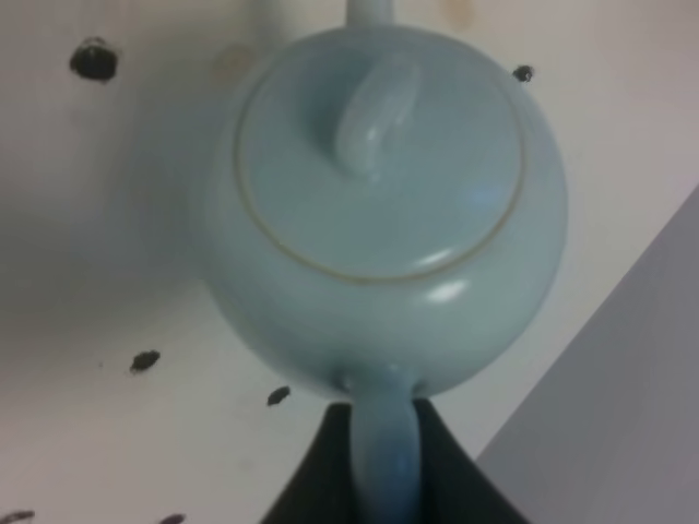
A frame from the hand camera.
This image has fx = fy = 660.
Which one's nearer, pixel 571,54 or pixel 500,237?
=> Pixel 500,237
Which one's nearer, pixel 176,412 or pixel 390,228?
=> Pixel 390,228
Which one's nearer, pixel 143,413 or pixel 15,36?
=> Pixel 15,36
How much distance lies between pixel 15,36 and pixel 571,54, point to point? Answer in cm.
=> Roughly 21.0 centimetres
